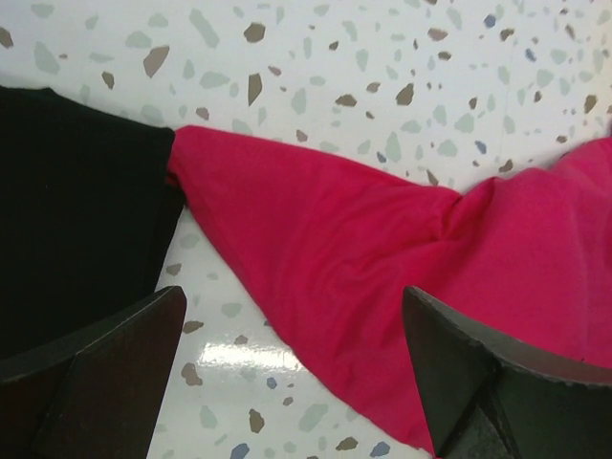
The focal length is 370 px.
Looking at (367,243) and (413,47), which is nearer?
(367,243)

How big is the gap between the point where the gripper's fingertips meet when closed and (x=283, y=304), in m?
0.148

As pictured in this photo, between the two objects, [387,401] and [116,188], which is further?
[387,401]

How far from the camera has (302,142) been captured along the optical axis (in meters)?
0.303

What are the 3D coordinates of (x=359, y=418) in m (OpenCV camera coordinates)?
(0.039, 0.156, 0.312)

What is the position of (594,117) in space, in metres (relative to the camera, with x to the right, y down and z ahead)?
(0.306, -0.125, 0.399)

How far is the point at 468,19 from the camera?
0.353 m

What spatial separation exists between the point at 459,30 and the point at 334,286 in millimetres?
270

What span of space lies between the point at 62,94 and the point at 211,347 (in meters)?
0.207

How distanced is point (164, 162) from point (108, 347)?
0.482 feet

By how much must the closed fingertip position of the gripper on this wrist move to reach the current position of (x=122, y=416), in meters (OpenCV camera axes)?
(-0.042, 0.024, -0.050)

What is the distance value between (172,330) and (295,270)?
0.166 meters

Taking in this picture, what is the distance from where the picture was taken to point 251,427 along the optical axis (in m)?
0.286

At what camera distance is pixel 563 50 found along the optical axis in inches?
15.28

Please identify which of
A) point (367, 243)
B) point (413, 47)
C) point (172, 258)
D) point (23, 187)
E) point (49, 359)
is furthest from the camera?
point (413, 47)

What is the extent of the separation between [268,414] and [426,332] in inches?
8.54

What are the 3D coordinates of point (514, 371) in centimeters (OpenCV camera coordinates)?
(3.8, 2.6, 6.8)

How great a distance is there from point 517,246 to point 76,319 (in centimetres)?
32.8

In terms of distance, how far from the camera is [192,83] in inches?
10.97

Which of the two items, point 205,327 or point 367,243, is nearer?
point 205,327

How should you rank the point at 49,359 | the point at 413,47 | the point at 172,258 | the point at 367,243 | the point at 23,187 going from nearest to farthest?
the point at 49,359 → the point at 23,187 → the point at 172,258 → the point at 367,243 → the point at 413,47

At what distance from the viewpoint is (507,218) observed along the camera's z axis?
31.8 centimetres

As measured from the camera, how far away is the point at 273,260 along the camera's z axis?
0.290 m

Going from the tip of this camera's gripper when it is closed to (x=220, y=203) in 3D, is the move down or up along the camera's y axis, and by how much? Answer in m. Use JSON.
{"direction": "up", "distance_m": 0.046}

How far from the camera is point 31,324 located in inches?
7.95

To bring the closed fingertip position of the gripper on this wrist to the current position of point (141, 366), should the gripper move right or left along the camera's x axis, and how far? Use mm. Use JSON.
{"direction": "left", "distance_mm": 42}

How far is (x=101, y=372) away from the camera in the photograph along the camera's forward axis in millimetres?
88
